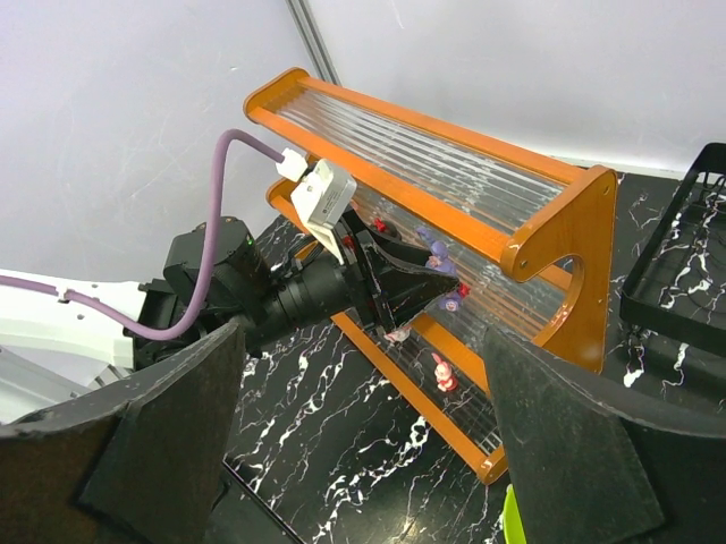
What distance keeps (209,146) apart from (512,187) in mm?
673

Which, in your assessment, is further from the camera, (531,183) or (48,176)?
(48,176)

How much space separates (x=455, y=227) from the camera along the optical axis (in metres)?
0.333

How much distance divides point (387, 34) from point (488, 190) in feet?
1.987

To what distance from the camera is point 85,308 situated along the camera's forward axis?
35.8cm

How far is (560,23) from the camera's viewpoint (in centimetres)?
62.3

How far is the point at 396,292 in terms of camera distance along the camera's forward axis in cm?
39.4

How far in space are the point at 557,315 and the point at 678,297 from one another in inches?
10.73

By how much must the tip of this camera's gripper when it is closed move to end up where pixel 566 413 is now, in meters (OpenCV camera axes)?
(0.041, 0.007, -0.063)

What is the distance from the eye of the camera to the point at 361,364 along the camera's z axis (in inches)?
25.17

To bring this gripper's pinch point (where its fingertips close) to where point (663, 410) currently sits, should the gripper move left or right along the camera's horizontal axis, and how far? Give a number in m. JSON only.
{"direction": "right", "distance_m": 0.053}

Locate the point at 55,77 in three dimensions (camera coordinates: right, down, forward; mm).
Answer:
(-457, -292, 642)

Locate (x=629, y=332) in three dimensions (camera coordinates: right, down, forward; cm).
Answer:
(31.8, 6.8, 53.5)

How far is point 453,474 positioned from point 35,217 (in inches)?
27.81

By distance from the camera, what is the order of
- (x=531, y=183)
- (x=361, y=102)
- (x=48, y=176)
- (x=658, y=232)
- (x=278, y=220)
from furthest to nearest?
(x=278, y=220) → (x=48, y=176) → (x=658, y=232) → (x=361, y=102) → (x=531, y=183)

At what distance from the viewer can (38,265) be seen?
69.7cm

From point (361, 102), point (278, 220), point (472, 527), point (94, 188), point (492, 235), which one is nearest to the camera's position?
point (492, 235)

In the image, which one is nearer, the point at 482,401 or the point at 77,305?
the point at 77,305

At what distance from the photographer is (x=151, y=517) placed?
0.278 ft

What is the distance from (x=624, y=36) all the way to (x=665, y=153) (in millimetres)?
192

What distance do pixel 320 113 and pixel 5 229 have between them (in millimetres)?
508

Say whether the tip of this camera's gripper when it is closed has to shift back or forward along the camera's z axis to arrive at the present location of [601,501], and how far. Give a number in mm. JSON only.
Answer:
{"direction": "back", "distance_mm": 75}

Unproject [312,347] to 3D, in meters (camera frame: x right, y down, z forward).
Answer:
(-0.085, 0.109, 0.689)

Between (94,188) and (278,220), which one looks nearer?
(94,188)

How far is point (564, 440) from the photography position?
0.288ft

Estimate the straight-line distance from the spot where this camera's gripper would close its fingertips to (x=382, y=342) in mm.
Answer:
506

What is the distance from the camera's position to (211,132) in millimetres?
838
